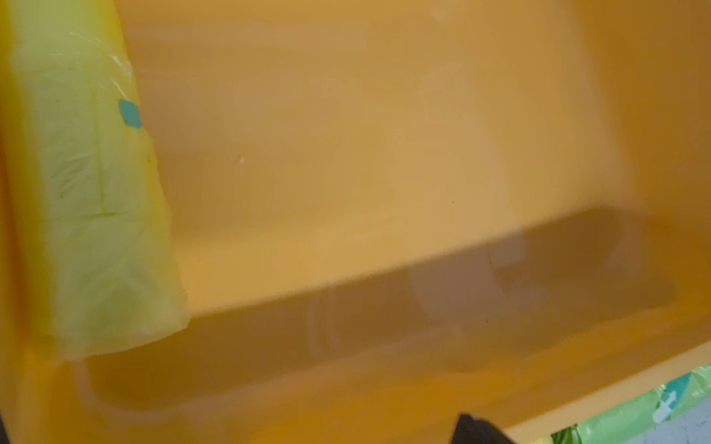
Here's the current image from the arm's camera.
- Distance from camera: which is greater, the surface at 526,123 or the surface at 182,227?
- the surface at 526,123
- What's the 3D distance the surface at 566,267 to the surface at 182,227? Use inches.
- 8.5 in
- Pick the farther one: the surface at 151,257 or the surface at 594,6.
- the surface at 594,6
